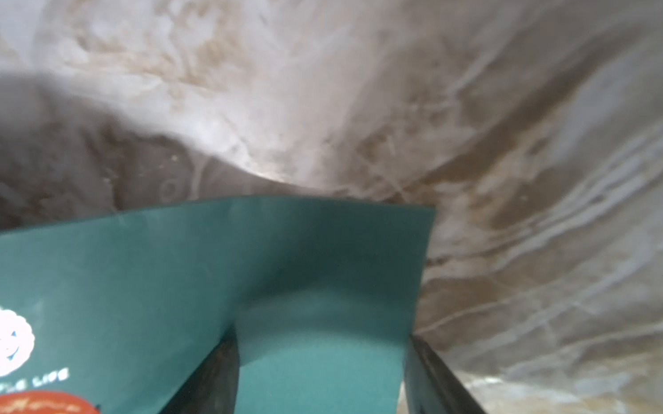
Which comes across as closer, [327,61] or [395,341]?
[327,61]

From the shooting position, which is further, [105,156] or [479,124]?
[105,156]

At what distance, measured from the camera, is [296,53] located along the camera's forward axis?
0.207 feet

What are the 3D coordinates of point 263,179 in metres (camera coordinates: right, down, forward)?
(-0.018, -0.007, 0.079)

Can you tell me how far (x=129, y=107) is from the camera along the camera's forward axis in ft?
0.25

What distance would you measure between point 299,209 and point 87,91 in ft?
0.21

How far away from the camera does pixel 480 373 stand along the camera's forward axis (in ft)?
0.32

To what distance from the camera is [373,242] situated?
8.0 cm

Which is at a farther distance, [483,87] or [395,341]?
[395,341]

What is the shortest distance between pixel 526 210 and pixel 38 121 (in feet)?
0.43

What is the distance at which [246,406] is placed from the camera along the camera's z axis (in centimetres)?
11.1

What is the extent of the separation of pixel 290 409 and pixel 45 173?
0.11 m

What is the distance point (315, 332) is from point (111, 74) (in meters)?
0.09

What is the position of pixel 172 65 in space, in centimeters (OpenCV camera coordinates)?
(-3.8, -3.2, 6.8)

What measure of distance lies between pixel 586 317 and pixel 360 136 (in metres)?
0.07

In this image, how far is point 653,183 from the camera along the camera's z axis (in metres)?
0.06

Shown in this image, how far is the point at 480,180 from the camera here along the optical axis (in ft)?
0.23

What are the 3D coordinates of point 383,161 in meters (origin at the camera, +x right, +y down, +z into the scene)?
(0.012, -0.010, 0.071)

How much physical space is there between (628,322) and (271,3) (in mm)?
111

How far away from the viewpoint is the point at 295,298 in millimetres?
90

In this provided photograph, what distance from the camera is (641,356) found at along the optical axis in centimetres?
8.4
